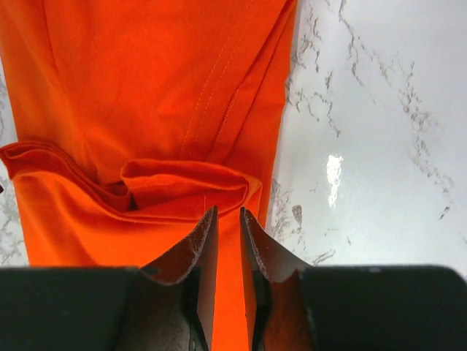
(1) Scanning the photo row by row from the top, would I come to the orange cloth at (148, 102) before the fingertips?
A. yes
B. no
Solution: A. yes
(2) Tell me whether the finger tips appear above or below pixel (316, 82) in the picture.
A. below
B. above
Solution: A. below
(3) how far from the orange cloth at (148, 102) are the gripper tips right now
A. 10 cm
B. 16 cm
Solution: A. 10 cm
